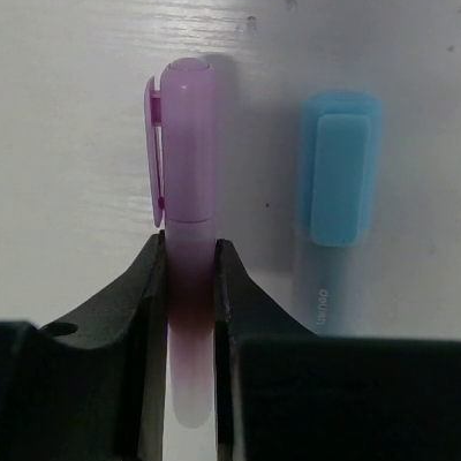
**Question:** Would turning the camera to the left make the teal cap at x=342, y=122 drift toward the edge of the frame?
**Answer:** Yes

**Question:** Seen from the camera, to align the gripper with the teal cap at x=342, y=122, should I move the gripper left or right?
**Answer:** Right

